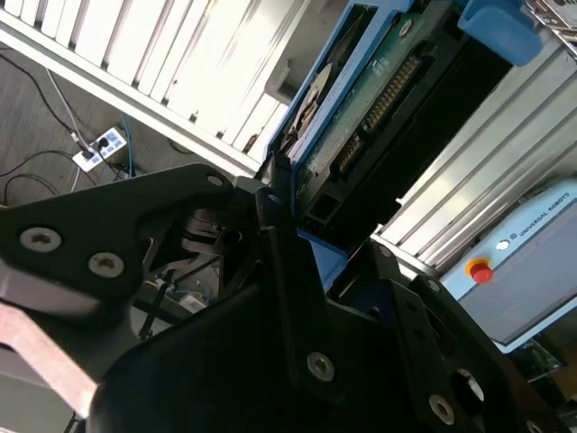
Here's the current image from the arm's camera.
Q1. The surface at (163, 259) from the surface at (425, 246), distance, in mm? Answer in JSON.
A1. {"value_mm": 536}

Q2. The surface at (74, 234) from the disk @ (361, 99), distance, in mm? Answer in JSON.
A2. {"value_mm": 96}

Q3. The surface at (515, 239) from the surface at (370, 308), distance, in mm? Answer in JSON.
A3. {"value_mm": 506}

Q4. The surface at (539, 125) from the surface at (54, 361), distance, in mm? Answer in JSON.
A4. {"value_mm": 561}

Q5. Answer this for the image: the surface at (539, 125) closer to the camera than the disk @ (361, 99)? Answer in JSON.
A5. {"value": false}

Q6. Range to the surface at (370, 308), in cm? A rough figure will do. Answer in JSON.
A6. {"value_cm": 10}

